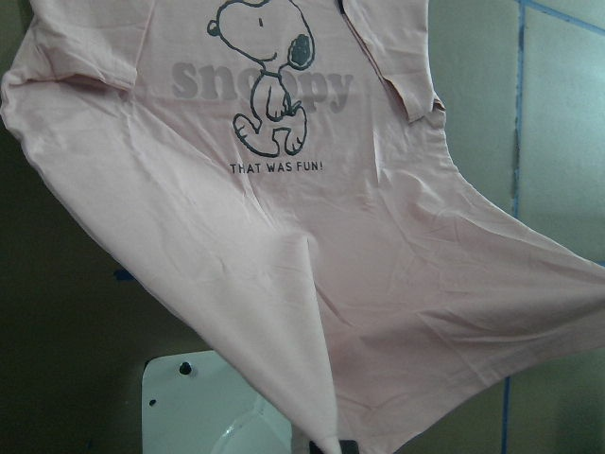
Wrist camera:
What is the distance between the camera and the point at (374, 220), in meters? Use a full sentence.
Measured from the camera, the point at (374, 220) is 0.487 meters away.

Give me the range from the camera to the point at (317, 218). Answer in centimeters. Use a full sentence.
The camera sees the point at (317, 218) at a depth of 47.9 centimeters.

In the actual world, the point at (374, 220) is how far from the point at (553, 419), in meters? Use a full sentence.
The real-world distance between the point at (374, 220) and the point at (553, 419) is approximately 0.503 meters.

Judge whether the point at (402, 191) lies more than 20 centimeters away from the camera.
Yes.

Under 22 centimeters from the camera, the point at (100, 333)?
No.

